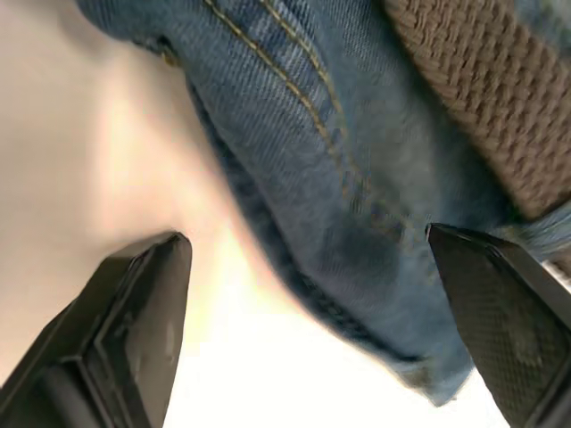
[INFO] the belt near 482,116 depth value (mm): 94
[INFO] closer: the spot at 504,328 or the spot at 144,185: spot at 504,328
[INFO] farther from viewpoint the spot at 480,125 vs the spot at 397,344: spot at 397,344
[INFO] measured distance the belt near 482,116 to the spot at 274,217 (mm): 63
